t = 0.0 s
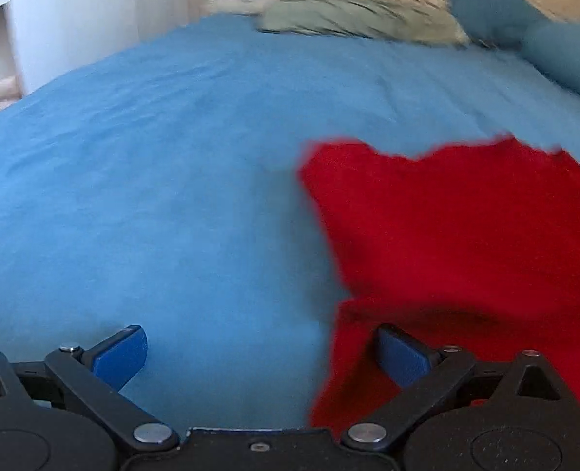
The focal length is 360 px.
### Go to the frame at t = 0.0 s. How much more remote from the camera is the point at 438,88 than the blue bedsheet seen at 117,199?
0.270 meters.

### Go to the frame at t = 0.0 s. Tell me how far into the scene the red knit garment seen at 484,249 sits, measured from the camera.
0.184 meters.

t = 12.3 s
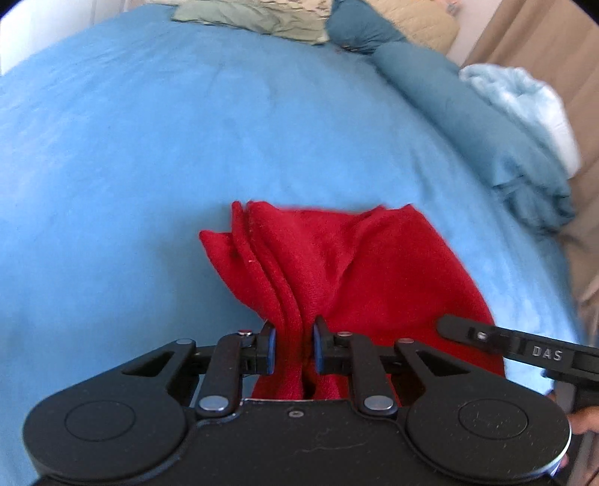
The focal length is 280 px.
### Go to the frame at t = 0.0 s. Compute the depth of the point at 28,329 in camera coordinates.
0.132 meters.

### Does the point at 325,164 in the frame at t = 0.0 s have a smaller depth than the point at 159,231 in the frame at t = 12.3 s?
Nope.

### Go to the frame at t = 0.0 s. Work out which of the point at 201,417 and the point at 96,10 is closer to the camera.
The point at 201,417.

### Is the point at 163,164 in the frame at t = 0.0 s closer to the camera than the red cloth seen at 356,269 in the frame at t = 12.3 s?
Nope.

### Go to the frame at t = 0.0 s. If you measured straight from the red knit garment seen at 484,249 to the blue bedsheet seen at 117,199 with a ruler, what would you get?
0.227 meters.

